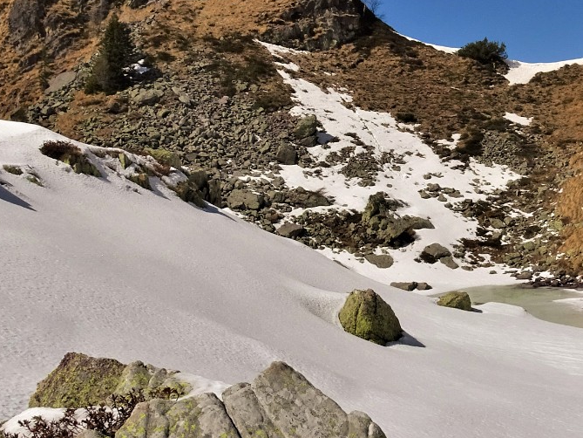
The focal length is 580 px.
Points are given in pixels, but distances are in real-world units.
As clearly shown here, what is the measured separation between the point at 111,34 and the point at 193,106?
10453mm

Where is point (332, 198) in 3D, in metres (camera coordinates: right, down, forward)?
(3.30, -1.61, 44.37)

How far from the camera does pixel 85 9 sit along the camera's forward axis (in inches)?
2697

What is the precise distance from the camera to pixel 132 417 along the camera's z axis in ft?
16.4

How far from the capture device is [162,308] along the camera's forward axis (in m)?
13.0

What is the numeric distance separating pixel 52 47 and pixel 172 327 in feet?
204

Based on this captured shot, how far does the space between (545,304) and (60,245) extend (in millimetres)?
22617

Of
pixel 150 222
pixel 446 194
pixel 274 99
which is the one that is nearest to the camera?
pixel 150 222

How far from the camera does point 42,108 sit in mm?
57567

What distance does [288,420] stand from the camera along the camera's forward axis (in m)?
4.97

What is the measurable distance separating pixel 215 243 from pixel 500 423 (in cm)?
1269

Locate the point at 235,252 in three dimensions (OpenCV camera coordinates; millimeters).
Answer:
(-1747, 1094, 20870)

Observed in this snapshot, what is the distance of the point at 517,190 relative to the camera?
46347mm

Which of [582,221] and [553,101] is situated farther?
[553,101]

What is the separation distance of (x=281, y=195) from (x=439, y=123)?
20888 mm

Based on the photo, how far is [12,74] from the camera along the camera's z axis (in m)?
66.4

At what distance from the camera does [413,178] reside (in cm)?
4762

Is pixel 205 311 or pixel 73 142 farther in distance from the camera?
pixel 73 142

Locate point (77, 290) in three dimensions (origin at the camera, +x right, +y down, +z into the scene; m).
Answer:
(-3.92, 1.31, 12.29)

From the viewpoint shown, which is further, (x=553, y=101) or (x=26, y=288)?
(x=553, y=101)

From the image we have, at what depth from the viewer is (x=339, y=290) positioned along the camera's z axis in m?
21.5

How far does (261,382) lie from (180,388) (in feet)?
3.11

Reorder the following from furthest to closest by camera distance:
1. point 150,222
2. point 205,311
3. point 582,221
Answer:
1. point 582,221
2. point 150,222
3. point 205,311
